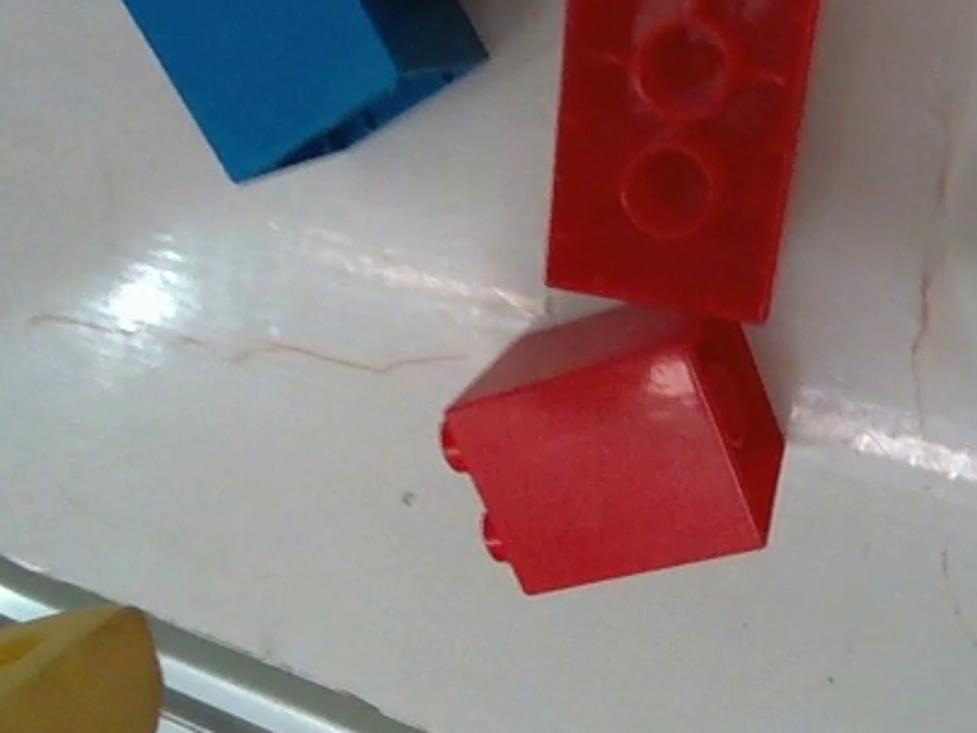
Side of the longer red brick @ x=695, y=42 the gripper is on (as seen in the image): left
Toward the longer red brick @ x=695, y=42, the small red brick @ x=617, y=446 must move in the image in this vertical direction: up.
